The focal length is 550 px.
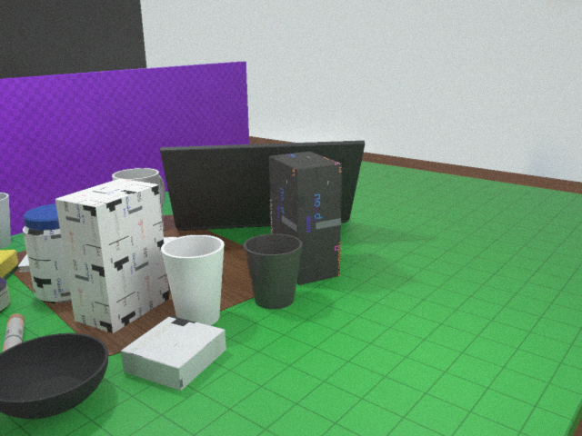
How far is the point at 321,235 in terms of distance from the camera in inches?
30.56

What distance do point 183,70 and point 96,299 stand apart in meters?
1.008

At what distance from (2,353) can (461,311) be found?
53.5 cm

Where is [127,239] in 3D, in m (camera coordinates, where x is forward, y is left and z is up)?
(0.665, 0.197, -0.026)

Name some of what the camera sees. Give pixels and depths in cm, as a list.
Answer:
- box (174, 351): 57.9 cm

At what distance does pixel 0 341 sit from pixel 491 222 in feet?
2.697

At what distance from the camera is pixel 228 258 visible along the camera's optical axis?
0.883 m

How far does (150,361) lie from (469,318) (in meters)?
0.390

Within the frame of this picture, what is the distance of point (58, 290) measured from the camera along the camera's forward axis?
0.732 meters

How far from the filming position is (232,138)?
1.730m

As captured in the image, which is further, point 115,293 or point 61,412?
point 115,293

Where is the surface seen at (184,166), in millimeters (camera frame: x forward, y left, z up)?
(880, 171, 82)

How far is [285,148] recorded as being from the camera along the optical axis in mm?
869

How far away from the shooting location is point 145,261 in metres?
0.697

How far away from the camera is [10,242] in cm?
96.1

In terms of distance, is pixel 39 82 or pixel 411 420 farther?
pixel 39 82

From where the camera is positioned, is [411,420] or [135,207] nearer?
[411,420]

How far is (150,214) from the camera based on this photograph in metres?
0.694
